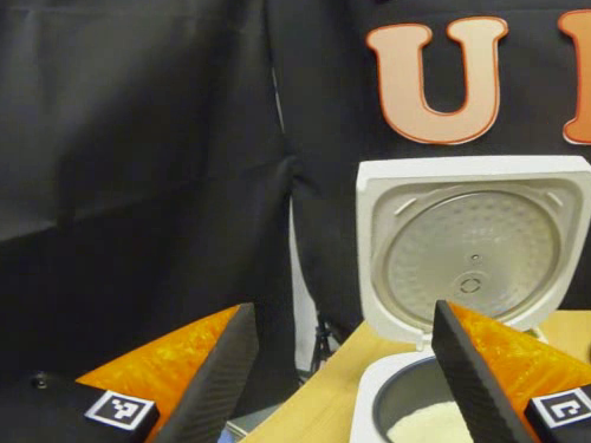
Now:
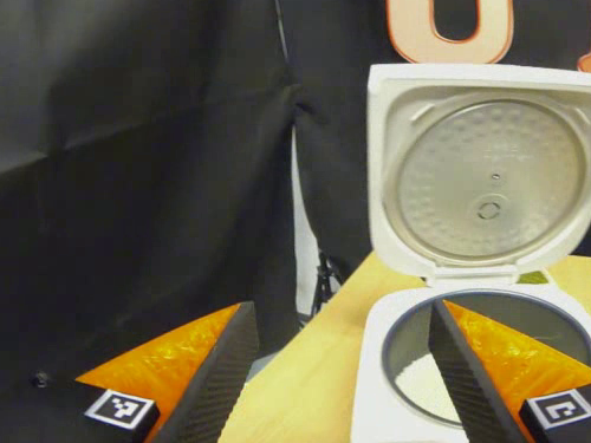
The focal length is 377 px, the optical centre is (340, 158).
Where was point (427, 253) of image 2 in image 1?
[415, 323]
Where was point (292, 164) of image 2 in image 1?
[290, 233]
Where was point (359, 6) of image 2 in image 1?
[353, 79]
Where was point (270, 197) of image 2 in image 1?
[268, 264]
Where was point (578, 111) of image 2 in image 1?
[550, 194]
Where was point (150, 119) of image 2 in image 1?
[154, 191]
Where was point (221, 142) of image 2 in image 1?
[221, 211]
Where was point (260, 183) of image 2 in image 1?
[259, 249]
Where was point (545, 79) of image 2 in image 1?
[518, 169]
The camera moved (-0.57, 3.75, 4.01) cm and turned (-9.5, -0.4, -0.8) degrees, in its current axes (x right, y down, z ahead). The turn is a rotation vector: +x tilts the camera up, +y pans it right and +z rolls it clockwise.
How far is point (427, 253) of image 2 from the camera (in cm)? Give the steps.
In image 1: (415, 323)
Lens distortion: too large to triangulate
Depth by eye ≈ 39.6 cm
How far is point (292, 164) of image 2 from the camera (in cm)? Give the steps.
In image 1: (290, 233)
Lens distortion: too large to triangulate
Depth by eye ≈ 115.1 cm
